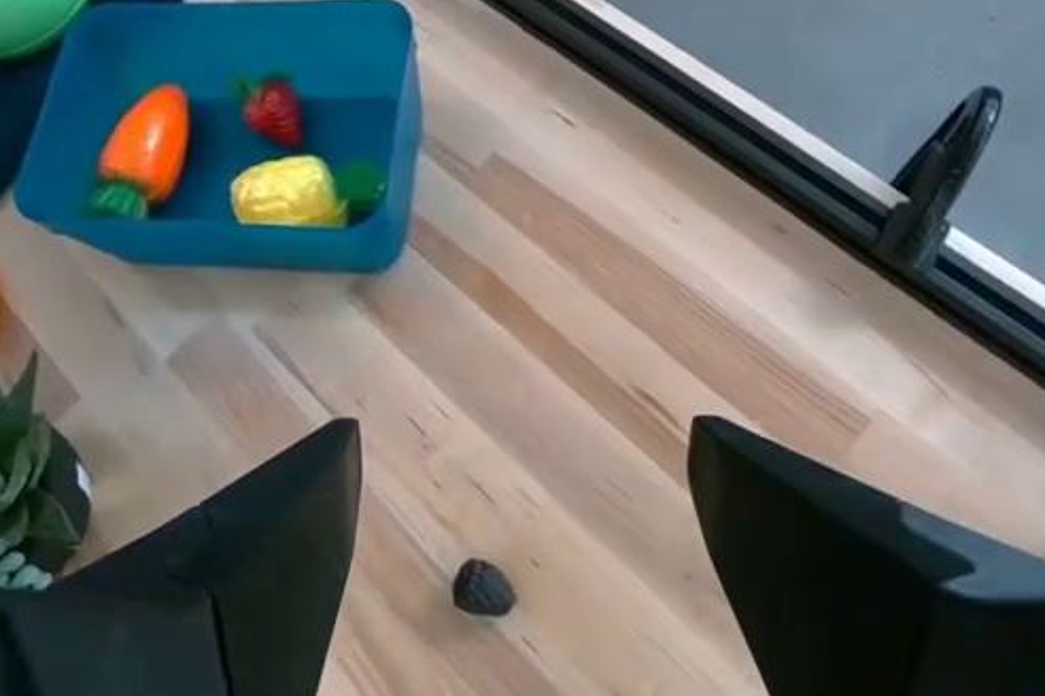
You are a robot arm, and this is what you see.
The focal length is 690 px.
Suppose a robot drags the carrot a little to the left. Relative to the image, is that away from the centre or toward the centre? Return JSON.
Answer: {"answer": "away from the centre"}
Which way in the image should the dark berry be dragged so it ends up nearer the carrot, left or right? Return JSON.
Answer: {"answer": "left"}
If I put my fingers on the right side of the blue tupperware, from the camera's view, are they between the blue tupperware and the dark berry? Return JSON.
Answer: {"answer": "yes"}
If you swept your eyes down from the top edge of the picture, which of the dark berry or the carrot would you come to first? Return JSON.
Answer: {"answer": "the carrot"}
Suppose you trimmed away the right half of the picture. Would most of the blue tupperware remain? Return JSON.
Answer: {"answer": "yes"}
